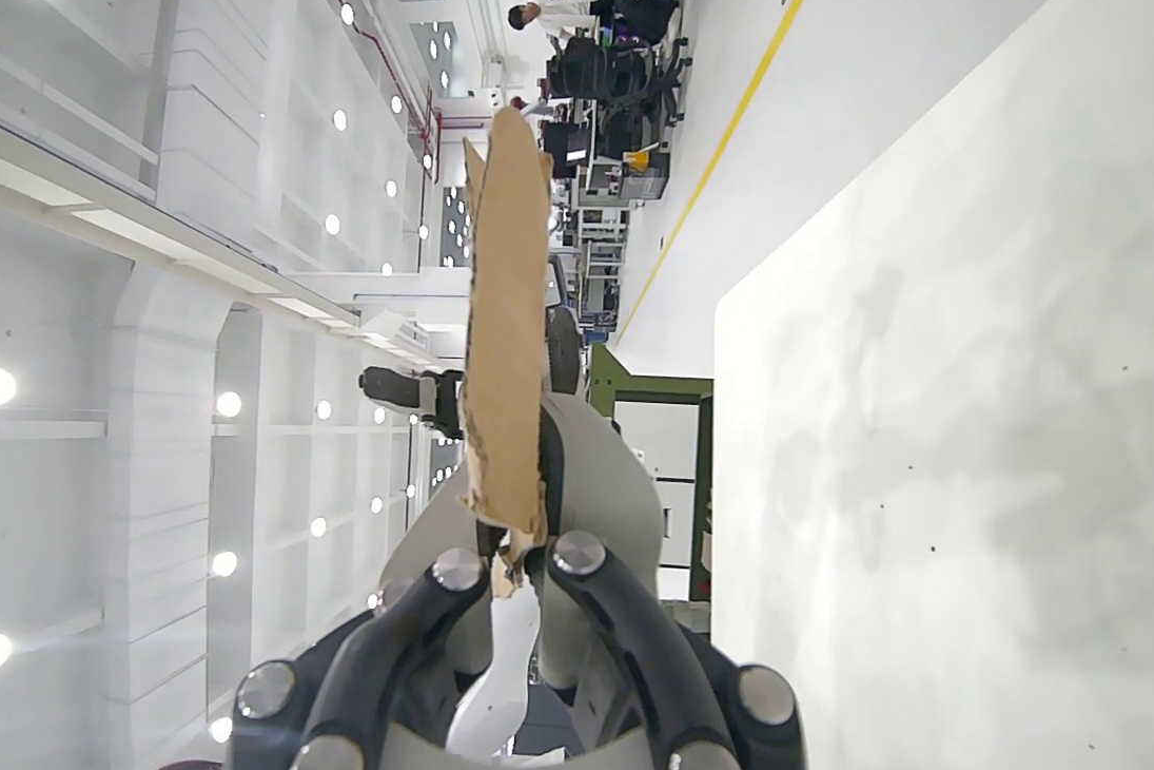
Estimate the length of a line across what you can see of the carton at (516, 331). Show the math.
Real span ≈ 1.6 cm
Endpoints: (468, 331), (545, 332)
Span in pixels = √((545 - 468)² + (332 - 331)²) = 77 px
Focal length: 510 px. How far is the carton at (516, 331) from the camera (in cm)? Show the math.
Distance = focal length · real span / span in pixels = 510 · 1.6 / 77 = 10.6 cm
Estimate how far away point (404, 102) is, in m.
6.529
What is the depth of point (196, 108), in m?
3.818
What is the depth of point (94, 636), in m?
3.627
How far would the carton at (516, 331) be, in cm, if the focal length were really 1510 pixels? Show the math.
Distance = focal length · real span / span in pixels = 1510 · 1.6 / 77 = 31.4 cm
